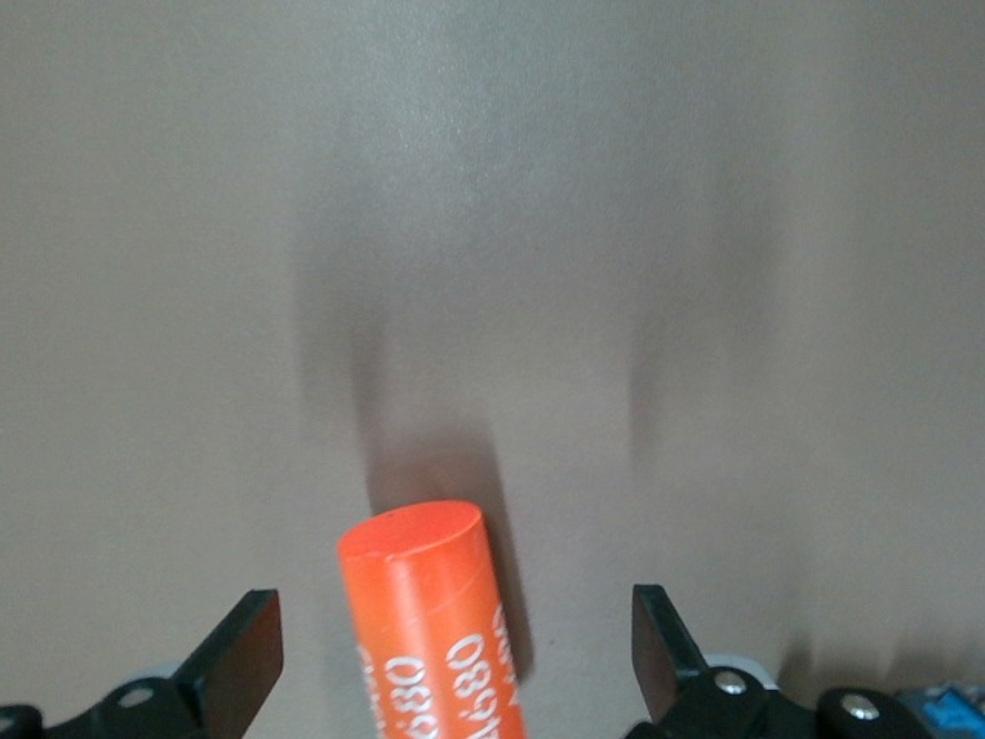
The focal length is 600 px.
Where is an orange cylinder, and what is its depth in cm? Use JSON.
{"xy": [419, 578], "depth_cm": 16.9}
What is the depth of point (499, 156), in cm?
19.5
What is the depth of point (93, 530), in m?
0.21
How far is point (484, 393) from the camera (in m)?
0.20
